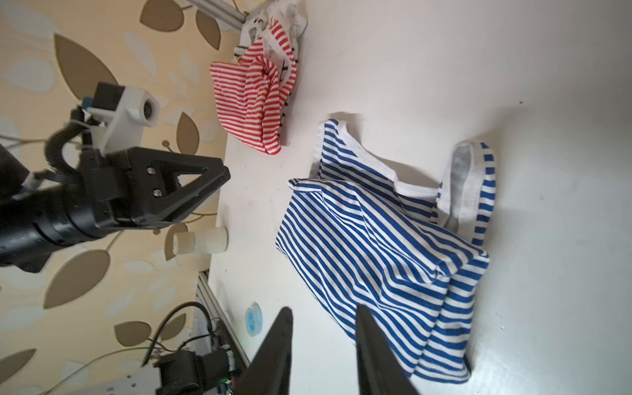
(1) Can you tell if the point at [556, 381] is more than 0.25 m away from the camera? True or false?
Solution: False.
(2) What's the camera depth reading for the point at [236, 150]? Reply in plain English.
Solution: Close to 0.571 m.
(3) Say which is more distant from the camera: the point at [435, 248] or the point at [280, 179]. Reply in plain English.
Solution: The point at [280, 179].
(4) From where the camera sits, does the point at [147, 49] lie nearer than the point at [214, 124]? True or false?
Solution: True.
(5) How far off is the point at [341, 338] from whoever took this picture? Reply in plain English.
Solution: I'd say 0.284 m.
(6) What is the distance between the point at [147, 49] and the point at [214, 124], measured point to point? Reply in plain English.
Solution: Approximately 0.219 m.
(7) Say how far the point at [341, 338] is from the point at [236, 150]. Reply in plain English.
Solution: They're about 0.469 m apart.
